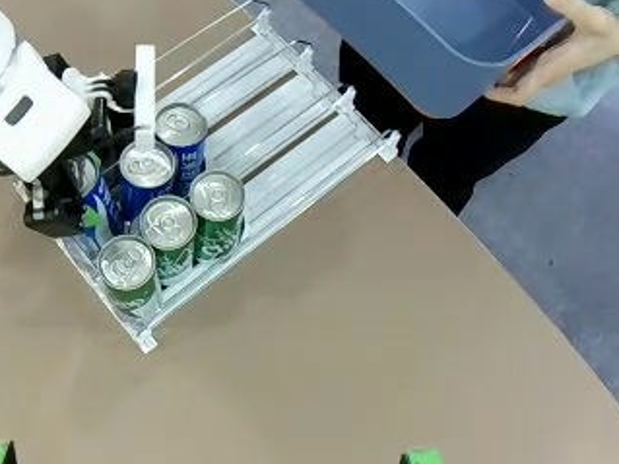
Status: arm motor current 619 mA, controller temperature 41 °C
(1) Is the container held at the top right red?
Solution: No, it's blue.
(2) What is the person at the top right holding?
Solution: A blue plastic bin
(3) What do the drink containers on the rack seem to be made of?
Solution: Metal
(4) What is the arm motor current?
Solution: 619 mA
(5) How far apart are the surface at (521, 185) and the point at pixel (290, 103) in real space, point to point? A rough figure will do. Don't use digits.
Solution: one hundred twenty-five centimetres
